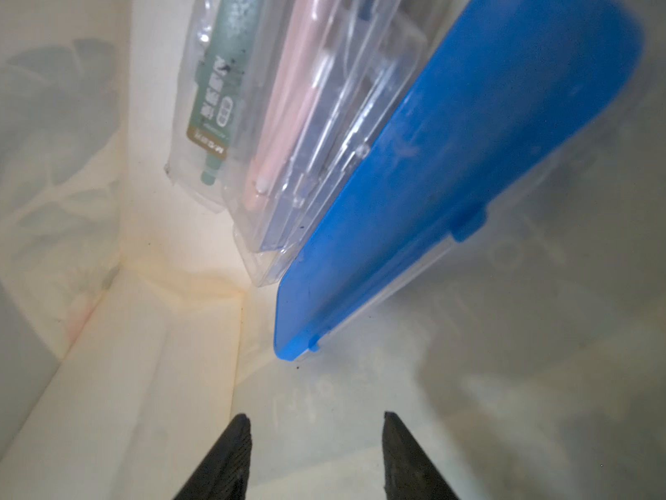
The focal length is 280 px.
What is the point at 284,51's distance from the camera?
10.5cm

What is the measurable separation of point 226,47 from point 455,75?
8.6 cm

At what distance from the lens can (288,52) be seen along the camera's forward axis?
0.342 ft

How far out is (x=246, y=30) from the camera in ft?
0.35

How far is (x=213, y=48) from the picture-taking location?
0.11 metres

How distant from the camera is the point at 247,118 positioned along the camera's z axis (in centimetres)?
12.5

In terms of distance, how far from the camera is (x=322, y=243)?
0.15 metres

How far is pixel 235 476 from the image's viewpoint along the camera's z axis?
71 mm

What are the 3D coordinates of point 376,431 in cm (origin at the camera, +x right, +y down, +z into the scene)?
(2.4, 9.4, 15.3)

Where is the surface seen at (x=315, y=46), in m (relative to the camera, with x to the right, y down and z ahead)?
(-0.007, -0.065, 0.099)

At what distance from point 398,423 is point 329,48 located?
0.12m

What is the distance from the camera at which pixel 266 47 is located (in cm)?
10.7

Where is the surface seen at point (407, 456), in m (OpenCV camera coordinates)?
(0.019, 0.049, 0.071)

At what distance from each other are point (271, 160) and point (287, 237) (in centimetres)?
4.8

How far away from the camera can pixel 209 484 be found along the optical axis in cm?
6.0
